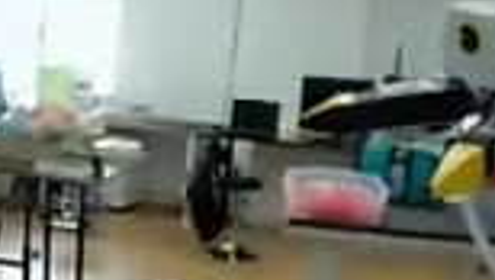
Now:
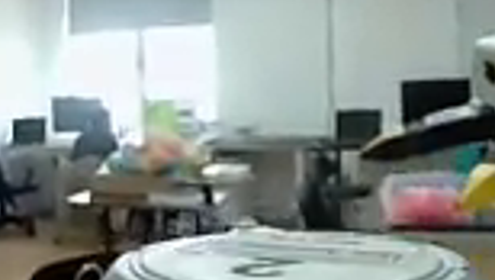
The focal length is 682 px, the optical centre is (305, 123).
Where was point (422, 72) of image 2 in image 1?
[326, 69]
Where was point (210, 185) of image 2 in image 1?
[100, 158]
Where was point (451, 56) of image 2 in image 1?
[357, 55]
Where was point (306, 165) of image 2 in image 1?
[198, 151]
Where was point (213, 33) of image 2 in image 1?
[119, 7]
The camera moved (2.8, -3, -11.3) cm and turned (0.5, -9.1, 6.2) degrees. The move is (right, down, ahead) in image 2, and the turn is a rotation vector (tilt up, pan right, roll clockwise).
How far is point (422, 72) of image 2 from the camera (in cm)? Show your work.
Same point in image 1: (326, 69)
Lens distortion: small
Without the rotation = (326, 69) rotated by (-0.5, 9.1, -6.2) degrees = (430, 66)
Disparity in x = 430 - 422 = 8 px, too small to triangulate
Depth ≈ 483.3 cm
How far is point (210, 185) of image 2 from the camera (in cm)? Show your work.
Same point in image 1: (100, 158)
Lens distortion: too large to triangulate
Depth ≈ 246.5 cm
